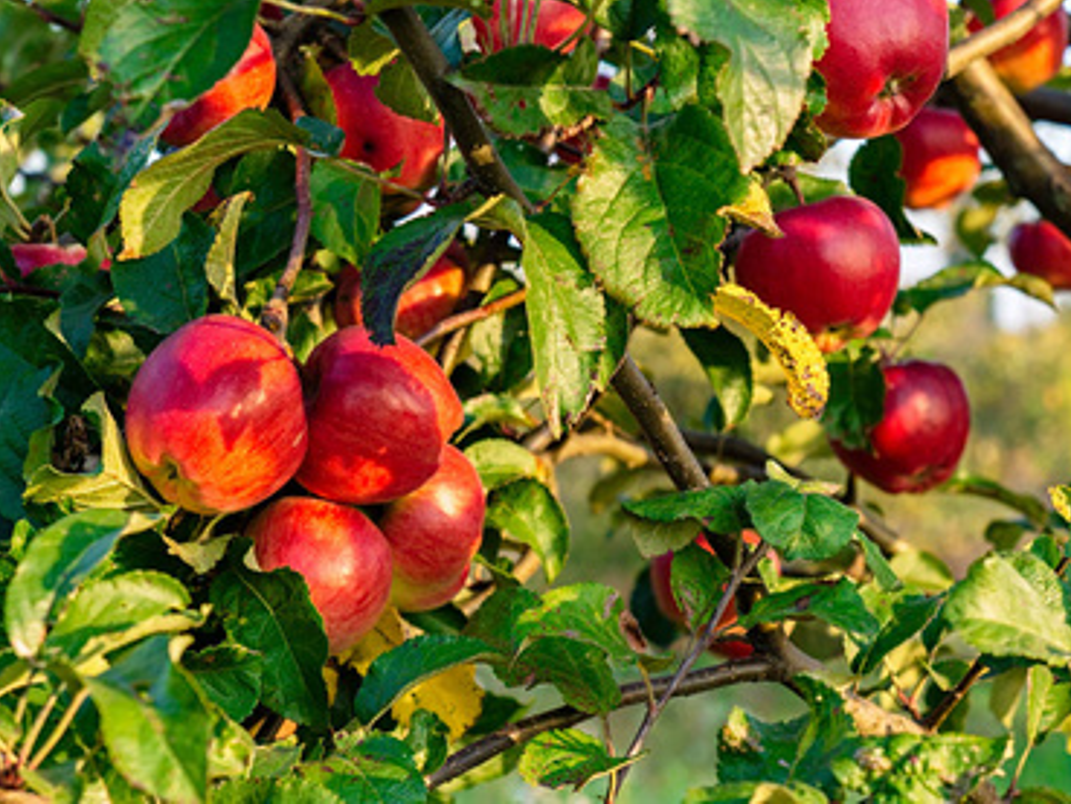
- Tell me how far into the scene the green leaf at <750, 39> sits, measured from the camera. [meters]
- About 0.663 meters from the camera.
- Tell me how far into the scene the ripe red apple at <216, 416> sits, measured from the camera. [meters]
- About 0.765 meters from the camera.
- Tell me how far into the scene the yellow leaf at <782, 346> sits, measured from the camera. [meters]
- About 0.833 meters from the camera.
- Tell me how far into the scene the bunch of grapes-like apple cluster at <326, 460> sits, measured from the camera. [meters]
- About 0.815 meters from the camera.
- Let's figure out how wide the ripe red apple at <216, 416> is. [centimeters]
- I'd put it at 7.4 centimeters.
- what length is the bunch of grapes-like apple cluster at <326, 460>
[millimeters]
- Looks like 152 millimeters.
